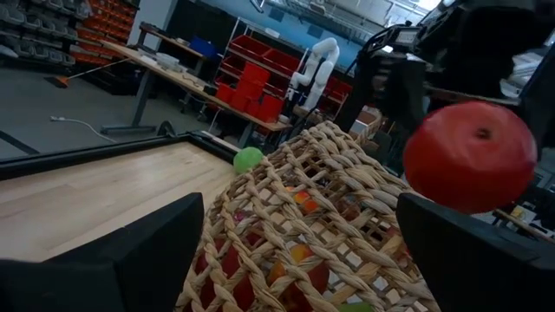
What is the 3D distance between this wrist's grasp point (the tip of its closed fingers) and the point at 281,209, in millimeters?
77

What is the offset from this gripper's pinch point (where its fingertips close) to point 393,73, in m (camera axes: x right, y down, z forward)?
(0.092, -0.096, 0.141)

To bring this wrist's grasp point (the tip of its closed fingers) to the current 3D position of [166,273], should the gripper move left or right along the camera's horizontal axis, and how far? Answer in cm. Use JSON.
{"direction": "left", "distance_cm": 4.2}

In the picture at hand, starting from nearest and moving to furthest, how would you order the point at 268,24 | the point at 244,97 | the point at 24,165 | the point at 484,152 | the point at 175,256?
the point at 175,256 → the point at 484,152 → the point at 24,165 → the point at 244,97 → the point at 268,24

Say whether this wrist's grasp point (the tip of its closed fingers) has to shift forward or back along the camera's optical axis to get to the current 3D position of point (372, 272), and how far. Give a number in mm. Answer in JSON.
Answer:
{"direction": "forward", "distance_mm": 40}

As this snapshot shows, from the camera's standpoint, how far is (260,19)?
451.5cm

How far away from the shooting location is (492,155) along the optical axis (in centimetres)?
16.4

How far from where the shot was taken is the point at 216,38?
13.878ft

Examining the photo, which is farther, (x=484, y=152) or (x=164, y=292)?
(x=484, y=152)

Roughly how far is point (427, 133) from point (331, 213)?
0.277 feet

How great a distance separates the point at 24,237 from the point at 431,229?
0.368 meters

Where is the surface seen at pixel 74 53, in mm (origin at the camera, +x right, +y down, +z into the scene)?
(-2542, -1305, 3430)

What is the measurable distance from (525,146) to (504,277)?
0.140m

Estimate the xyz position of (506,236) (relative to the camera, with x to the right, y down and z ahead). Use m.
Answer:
(0.057, 0.019, 0.069)

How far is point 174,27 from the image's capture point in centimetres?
426.3

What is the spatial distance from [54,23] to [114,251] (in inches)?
167.94

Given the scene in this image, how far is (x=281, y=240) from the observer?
16.6cm

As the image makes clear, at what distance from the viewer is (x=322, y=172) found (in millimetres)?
200

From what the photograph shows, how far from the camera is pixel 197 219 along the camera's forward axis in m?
0.099

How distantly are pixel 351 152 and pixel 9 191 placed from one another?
15.34 inches

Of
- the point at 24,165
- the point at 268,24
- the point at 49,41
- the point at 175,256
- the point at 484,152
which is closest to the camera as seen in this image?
the point at 175,256

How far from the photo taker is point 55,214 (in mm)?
326

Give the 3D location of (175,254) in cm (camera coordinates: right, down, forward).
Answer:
(-3.1, 2.9, 8.4)

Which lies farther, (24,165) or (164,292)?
(24,165)

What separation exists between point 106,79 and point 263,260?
4256 millimetres

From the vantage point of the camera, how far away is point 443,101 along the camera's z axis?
26.3 cm

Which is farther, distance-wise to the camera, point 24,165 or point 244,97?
point 244,97
